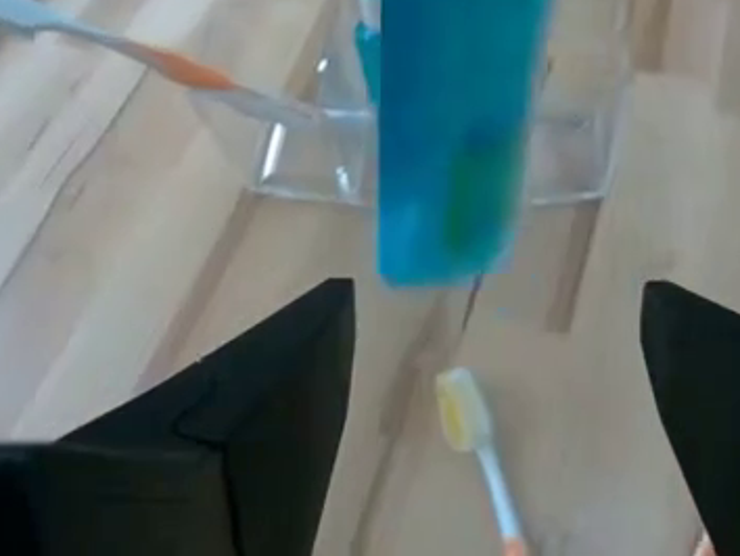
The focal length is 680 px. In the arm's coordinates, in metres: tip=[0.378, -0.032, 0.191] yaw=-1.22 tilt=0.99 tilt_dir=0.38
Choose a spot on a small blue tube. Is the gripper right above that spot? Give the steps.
Small blue tube: pixel (463, 78)
Going straight down, the gripper lands at: (484, 528)
Offset right in the picture ≈ -0.004 m
Offset up in the picture ≈ 0.023 m
Picture right, in the arm's axes = (cos(yaw), sin(yaw)) = (cos(-1.22), sin(-1.22)) = (0.344, -0.939)
Picture up, in the arm's axes = (-sin(yaw), cos(yaw)) = (0.939, 0.344)
Move = offset right * picture right + offset up * picture up = -0.004 * (0.344, -0.939) + 0.023 * (0.939, 0.344) = (0.020, 0.012) m
Goal = tip + move = (0.378, -0.032) + (0.020, 0.012) = (0.398, -0.020) m
Distance to move = sqrt(0.020^2 + 0.012^2) = 0.023 m
Lined up (within 0.02 m)? 0.023 >= 0.02, so no
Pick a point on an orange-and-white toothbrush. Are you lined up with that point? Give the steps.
Orange-and-white toothbrush: pixel (97, 36)
Going straight down, the gripper lands at: (484, 528)
Offset right in the picture ≈ -0.137 m
Offset up in the picture ≈ 0.142 m
Picture right, in the arm's axes = (cos(yaw), sin(yaw)) = (cos(-1.22), sin(-1.22)) = (0.344, -0.939)
Picture up, in the arm's axes = (-sin(yaw), cos(yaw)) = (0.939, 0.344)
Move = offset right * picture right + offset up * picture up = -0.137 * (0.344, -0.939) + 0.142 * (0.939, 0.344) = (0.086, 0.177) m
Goal = tip + move = (0.378, -0.032) + (0.086, 0.177) = (0.464, 0.145) m
Distance to move = sqrt(0.086^2 + 0.177^2) = 0.197 m
Lined up (within 0.02 m)? 0.197 >= 0.02, so no
